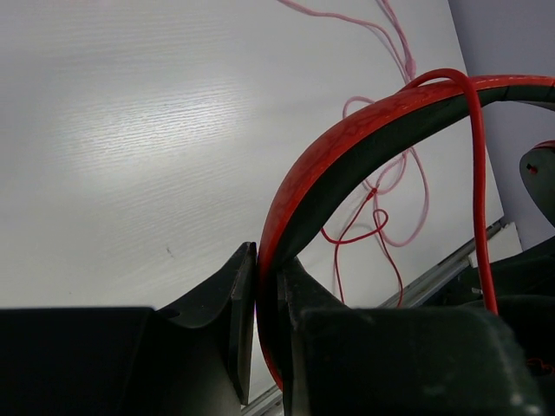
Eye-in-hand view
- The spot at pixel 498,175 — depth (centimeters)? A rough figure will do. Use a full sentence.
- From the viewpoint of this photo, the spot at pixel 498,175 is 71 centimeters away.
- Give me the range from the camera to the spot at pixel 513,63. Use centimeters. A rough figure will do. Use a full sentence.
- The spot at pixel 513,63 lies at roughly 63 centimeters from the camera.
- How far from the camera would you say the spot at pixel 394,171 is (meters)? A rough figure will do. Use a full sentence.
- The estimated depth of the spot at pixel 394,171 from the camera is 0.54 meters.
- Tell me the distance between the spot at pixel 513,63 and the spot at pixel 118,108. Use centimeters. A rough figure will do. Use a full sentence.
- The vector from the spot at pixel 513,63 to the spot at pixel 118,108 has a length of 69 centimeters.
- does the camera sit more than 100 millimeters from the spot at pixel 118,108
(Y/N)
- Y
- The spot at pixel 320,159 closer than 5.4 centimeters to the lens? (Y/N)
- N
